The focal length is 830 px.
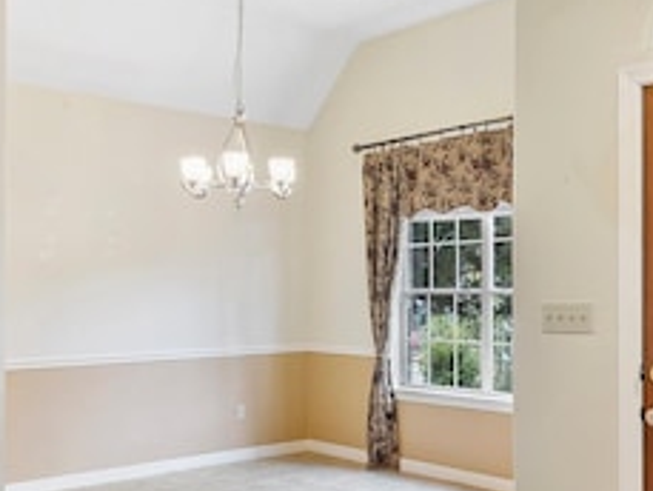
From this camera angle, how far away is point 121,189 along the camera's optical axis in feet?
19.9

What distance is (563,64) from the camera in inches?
126

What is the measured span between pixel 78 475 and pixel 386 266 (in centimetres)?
274

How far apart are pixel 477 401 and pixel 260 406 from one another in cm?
187

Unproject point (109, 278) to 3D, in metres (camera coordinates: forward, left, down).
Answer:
(5.97, 1.60, 0.25)

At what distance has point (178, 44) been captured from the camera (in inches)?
233

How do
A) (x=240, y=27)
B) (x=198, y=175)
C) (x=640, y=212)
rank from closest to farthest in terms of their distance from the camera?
(x=640, y=212), (x=198, y=175), (x=240, y=27)

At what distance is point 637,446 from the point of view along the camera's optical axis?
9.69 feet

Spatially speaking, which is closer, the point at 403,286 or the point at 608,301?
the point at 608,301

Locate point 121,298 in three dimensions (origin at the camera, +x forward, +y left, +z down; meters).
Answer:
(6.04, 1.54, 0.40)

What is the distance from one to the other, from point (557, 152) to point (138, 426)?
405cm

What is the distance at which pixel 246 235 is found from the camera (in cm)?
681

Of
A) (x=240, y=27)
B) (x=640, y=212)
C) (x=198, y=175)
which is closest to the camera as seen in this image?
(x=640, y=212)

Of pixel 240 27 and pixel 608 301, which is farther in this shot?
pixel 240 27

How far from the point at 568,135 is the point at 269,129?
13.2ft

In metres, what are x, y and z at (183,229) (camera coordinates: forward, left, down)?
(6.42, 1.13, -0.11)

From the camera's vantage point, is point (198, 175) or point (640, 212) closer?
point (640, 212)

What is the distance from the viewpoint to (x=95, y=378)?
231 inches

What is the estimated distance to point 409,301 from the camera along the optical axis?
6.60 meters

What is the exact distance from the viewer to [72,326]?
576cm

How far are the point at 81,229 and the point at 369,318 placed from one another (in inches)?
93.2

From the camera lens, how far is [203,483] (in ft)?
19.4

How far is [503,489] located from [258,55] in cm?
359
